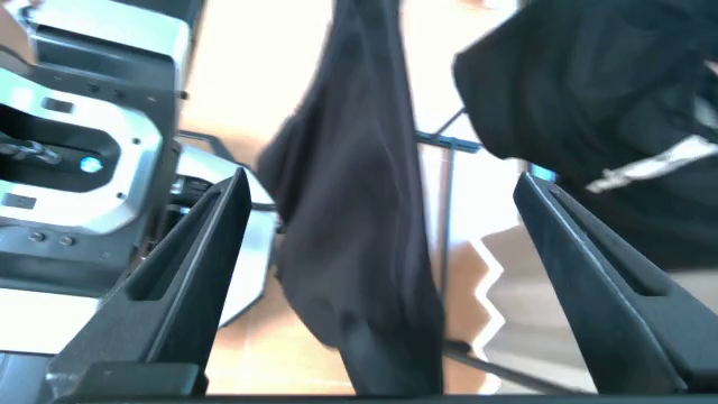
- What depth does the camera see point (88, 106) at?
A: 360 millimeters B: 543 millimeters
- A
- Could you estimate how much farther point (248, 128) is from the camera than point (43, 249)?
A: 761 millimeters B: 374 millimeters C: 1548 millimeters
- A
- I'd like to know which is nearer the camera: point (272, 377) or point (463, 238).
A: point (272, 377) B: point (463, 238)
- A
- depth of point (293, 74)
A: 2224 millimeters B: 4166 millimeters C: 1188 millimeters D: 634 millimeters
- C
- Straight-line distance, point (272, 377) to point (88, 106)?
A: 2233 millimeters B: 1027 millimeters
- B
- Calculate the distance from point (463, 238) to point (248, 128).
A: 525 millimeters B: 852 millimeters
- B
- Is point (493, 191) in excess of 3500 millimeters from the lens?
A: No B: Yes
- A
